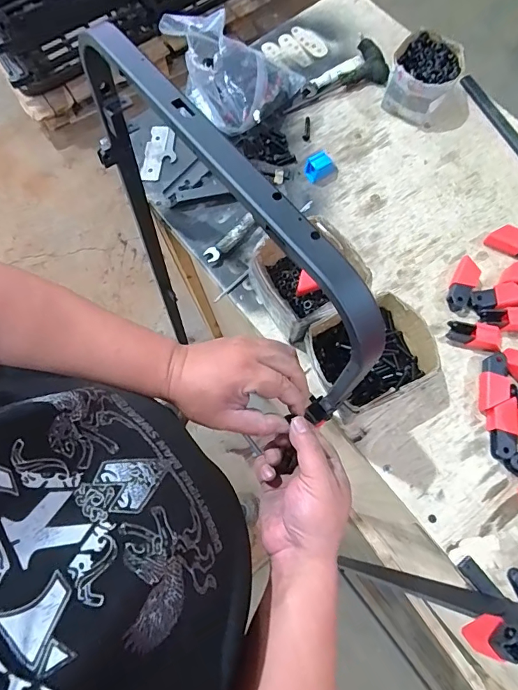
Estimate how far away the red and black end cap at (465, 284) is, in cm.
69.2
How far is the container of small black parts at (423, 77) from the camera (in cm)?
79.0
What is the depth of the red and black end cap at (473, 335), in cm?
66.8
